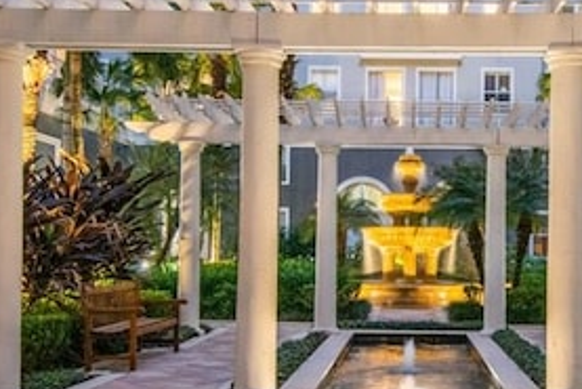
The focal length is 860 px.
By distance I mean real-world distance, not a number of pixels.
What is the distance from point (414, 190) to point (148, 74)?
6369 mm

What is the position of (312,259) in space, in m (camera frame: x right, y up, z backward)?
(0.50, -1.49, -19.71)

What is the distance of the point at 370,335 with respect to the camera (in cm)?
1375

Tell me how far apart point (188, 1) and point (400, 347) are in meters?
7.22

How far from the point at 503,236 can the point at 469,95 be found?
1636 centimetres

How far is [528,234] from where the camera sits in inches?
713

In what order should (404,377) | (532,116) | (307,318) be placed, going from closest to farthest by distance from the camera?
1. (404,377)
2. (532,116)
3. (307,318)

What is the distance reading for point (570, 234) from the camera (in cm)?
721

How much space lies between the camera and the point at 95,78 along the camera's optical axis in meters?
22.9

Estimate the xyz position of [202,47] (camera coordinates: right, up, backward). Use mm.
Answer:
(-731, 1253, -7699)

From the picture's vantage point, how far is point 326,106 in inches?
519

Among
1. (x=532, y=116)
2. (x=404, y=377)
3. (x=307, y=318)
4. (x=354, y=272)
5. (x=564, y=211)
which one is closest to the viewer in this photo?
(x=564, y=211)

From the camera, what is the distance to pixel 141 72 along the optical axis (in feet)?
61.6

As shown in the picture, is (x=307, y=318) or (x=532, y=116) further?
(x=307, y=318)

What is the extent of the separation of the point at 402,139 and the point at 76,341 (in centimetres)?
557

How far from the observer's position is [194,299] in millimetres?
13666

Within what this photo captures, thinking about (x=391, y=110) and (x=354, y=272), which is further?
(x=354, y=272)

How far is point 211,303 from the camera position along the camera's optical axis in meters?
16.5

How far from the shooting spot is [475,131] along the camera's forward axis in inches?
513

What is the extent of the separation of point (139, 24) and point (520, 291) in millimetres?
10577

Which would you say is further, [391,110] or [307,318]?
[307,318]

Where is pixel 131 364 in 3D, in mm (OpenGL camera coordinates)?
(-1760, -1915, -9864)

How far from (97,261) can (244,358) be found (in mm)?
3112
